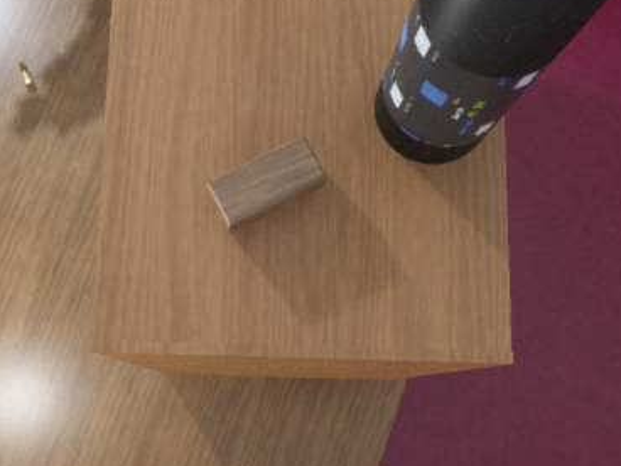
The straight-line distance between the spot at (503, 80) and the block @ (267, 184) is 7.1 inches.
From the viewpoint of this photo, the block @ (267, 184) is 21.2 inches away.
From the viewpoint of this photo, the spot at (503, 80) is 17.0 inches away.
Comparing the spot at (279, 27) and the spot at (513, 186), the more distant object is the spot at (513, 186).
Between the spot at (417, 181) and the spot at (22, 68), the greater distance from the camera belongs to the spot at (22, 68).
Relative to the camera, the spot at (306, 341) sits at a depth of 21.4 inches.
